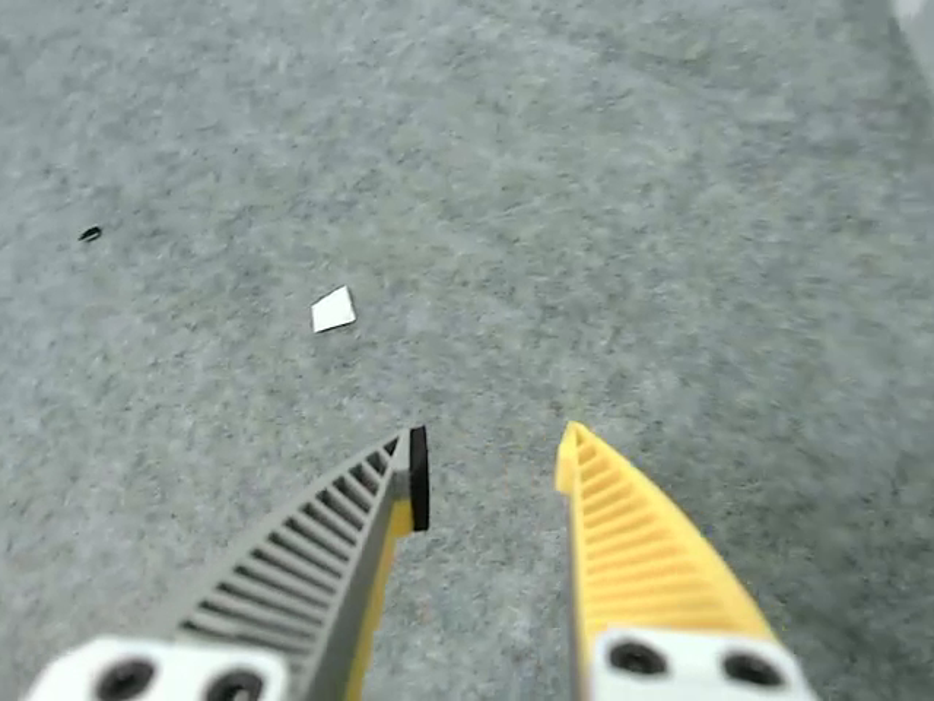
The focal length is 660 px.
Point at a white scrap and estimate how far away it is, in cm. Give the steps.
Pixel: (333, 310)
Endpoints: (311, 315), (352, 303)
Size in pixels = sqrt((352 - 311)**2 + (315 - 303)**2) = 43 px
Real size ~ 1.4 cm
Depth = focal length * real size / size in pixels = 660 * 1.4 / 43 = 21.5 cm
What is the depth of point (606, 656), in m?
0.074
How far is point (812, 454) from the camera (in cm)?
18.2
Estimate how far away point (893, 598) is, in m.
0.170
